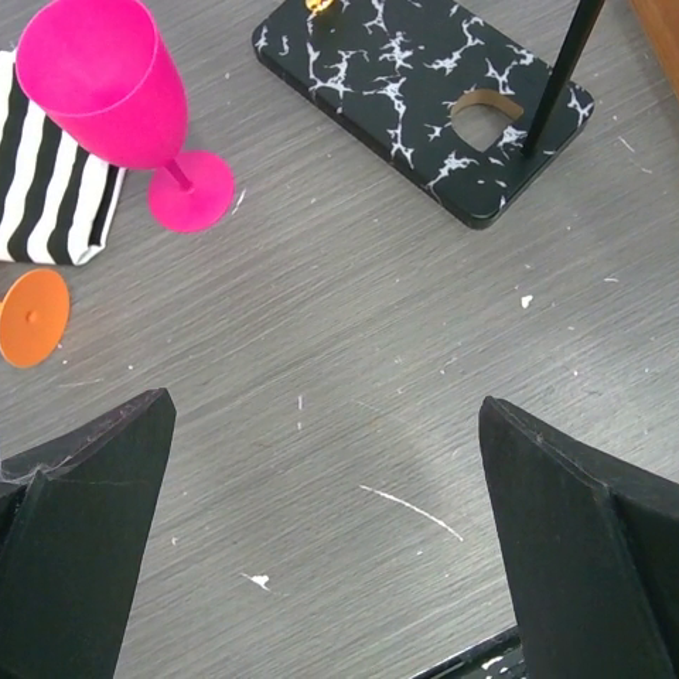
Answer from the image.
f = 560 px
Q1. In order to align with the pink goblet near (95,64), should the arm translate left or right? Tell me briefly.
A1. From what I can see, left.

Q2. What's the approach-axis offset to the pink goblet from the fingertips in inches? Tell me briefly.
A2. 10.8 inches in the pointing direction.

